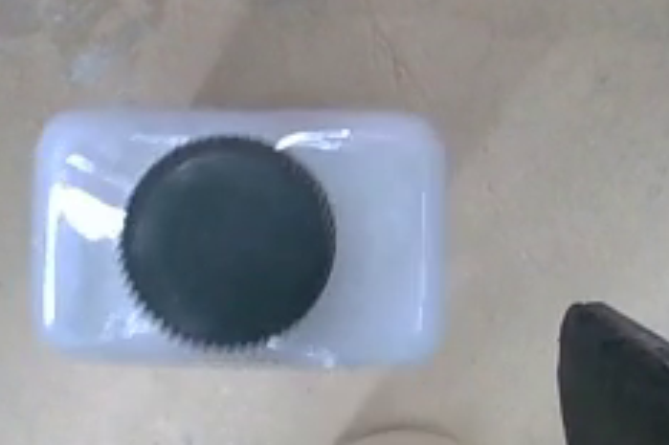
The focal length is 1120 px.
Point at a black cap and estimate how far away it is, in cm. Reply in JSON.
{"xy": [231, 228], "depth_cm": 18.0}
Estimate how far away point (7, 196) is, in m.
0.365
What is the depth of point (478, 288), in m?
0.357
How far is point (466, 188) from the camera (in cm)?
35.7
